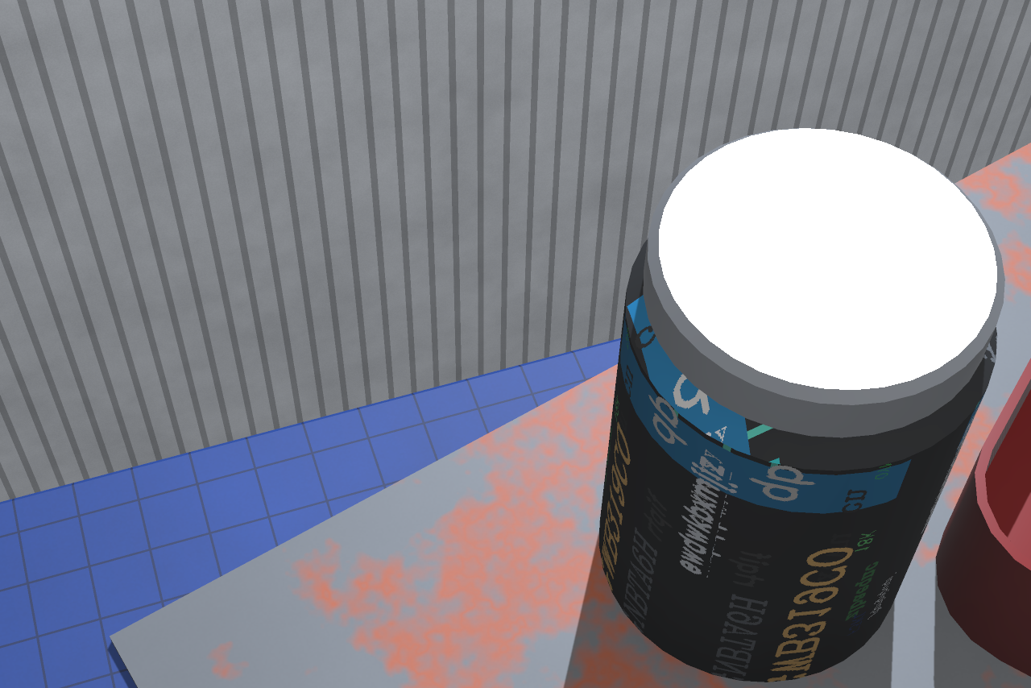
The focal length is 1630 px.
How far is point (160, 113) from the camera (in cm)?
82.7
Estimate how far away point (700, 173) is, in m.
0.33
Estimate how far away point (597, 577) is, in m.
0.41
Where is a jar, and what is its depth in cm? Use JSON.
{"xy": [791, 396], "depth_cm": 30.1}
